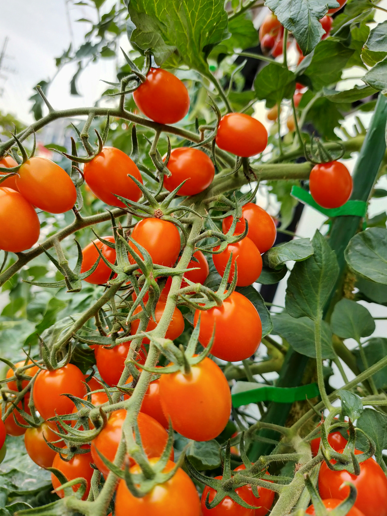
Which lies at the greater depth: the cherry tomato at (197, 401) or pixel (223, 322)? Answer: pixel (223, 322)
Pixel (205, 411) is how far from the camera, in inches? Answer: 6.9 in
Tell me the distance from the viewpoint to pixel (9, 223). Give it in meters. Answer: 0.241 m
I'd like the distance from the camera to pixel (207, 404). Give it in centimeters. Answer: 17.4 cm
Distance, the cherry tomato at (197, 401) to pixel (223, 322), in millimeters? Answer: 43 mm
